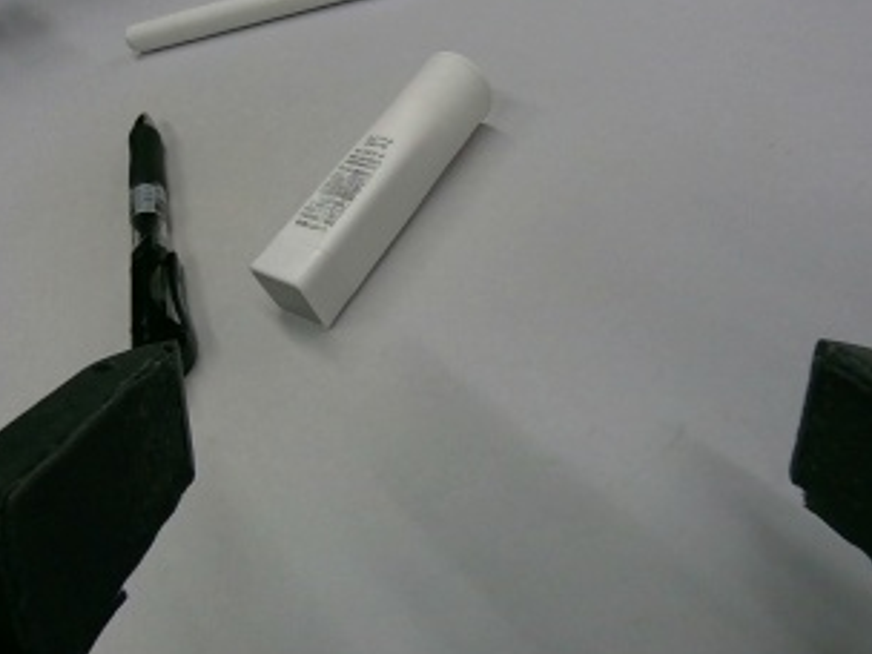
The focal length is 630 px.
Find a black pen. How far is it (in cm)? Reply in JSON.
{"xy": [162, 325], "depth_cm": 16.8}
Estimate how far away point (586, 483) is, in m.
0.122
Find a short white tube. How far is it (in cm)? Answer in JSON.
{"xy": [314, 268], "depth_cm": 15.3}
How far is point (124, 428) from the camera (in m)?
0.074
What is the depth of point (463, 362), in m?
0.147
